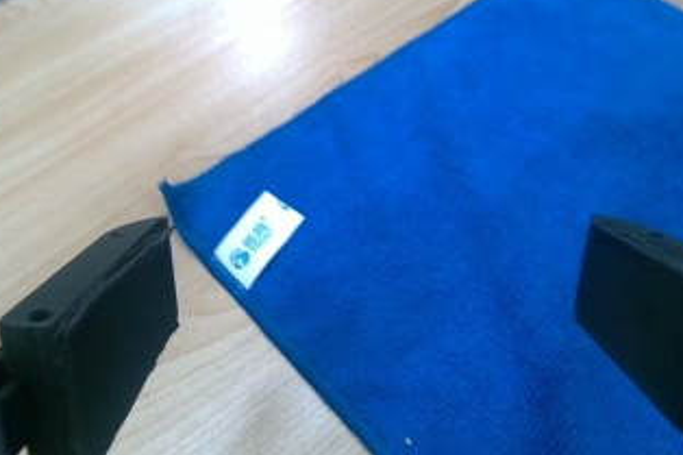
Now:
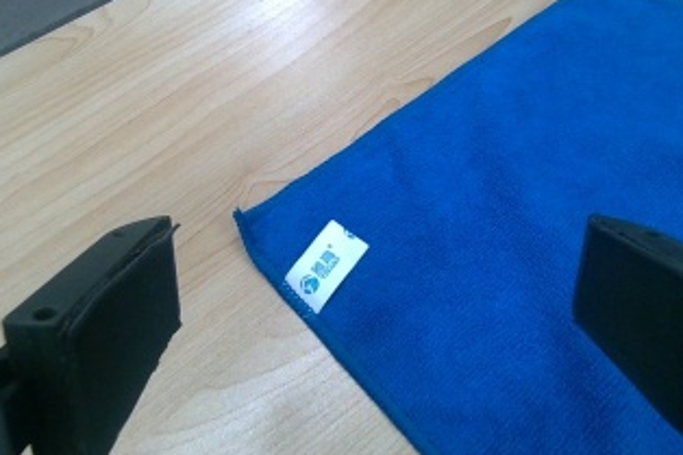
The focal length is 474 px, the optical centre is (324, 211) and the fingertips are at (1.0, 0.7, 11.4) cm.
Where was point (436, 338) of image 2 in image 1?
[373, 311]
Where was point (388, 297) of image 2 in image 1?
[323, 269]
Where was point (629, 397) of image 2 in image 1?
[576, 364]
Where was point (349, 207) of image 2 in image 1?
[285, 180]
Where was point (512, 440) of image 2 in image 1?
[452, 416]
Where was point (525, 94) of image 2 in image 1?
[471, 69]
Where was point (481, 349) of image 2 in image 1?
[421, 321]
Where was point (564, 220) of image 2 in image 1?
[509, 189]
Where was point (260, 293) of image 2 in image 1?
[187, 269]
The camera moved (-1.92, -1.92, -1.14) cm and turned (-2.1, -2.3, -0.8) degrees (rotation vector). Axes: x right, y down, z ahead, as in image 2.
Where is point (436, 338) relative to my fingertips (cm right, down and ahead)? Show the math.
In image 1: (373, 311)
Lens distortion: small
With the camera's turn undone = (373, 311) rotated by (2.1, 2.3, 0.8) degrees = (391, 294)
Disparity in x = 391 - 436 = -45 px
Pixels from centre = 391 - 324 = 67 px
Depth = (focal length * move right - pixels from centre * move ahead) / disparity = (474 * (-1.92) - 67 * (-1.14)) / (-45) = (-910.08 - (-76.38)) / (-45) = -833.7 / (-45) = 18.5 cm
Right of the camera = (x - centre x) * depth / focal length = (436 - 324) * 18.5 / 474 = 4.4 cm
Down from the camera = (y - centre y) * depth / focal length = (338 - 211) * 18.5 / 474 = 5.0 cm
From the fingertips = (right, down, depth) - fingertips = (4.4, 5.0, 18.5) - (1.0, 0.7, 11.4) = (3.4, 4.3, 7.1) cm
Would the fingertips close on that exact spot? no
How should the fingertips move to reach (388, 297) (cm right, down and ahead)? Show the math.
In image 1: (323, 269)
Lens distortion: small
With the camera's turn undone = (323, 269) rotated by (2.1, 2.3, 0.8) degrees = (341, 252)
Disparity in x = 341 - 388 = -47 px
Pixels from centre = 341 - 324 = 17 px
Depth = (focal length * move right - pixels from centre * move ahead) / disparity = (474 * (-1.92) - 17 * (-1.14)) / (-47) = (-910.08 - (-19.38)) / (-47) = -890.7 / (-47) = 19.0 cm
Right of the camera = (x - centre x) * depth / focal length = (388 - 324) * 19.0 / 474 = 2.6 cm
Down from the camera = (y - centre y) * depth / focal length = (297 - 211) * 19.0 / 474 = 3.4 cm
From the fingertips = (right, down, depth) - fingertips = (2.6, 3.4, 19.0) - (1.0, 0.7, 11.4) = (1.6, 2.7, 7.6) cm
Would the fingertips close on that exact spot? no
